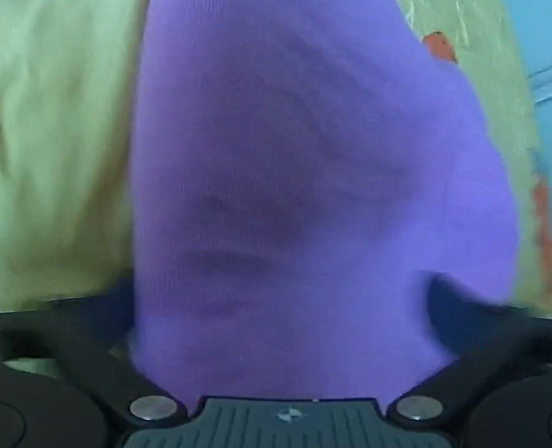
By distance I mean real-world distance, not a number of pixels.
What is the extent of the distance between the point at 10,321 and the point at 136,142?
3.15 inches

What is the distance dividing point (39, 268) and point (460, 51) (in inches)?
16.63

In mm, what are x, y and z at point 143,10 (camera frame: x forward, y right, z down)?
(155, -52, -81)

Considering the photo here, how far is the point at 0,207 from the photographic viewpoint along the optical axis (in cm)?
11.2

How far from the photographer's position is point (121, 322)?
119 millimetres

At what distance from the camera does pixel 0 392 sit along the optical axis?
0.196ft

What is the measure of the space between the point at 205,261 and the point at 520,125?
496mm

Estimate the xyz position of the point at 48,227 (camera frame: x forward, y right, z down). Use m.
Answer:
(0.123, -0.068, 0.003)

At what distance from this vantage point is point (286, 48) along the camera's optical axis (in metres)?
0.194

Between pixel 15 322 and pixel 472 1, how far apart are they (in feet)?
1.995

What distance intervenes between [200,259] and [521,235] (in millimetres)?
369

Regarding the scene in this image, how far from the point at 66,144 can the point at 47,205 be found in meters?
0.021

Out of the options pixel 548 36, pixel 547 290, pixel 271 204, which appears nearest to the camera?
pixel 271 204

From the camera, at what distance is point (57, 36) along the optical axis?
5.15 inches

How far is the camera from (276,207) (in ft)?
0.568

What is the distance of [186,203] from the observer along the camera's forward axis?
0.497ft

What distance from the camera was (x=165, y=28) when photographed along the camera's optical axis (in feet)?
0.516

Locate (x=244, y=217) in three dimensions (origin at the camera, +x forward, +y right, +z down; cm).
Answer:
(16.3, -1.1, -0.2)

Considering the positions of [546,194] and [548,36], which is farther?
[548,36]

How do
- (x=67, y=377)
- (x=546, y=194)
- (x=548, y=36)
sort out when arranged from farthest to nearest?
(x=548, y=36) → (x=546, y=194) → (x=67, y=377)

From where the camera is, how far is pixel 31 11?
125 millimetres

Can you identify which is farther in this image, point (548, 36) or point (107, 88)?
point (548, 36)

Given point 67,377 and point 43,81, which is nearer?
point 67,377
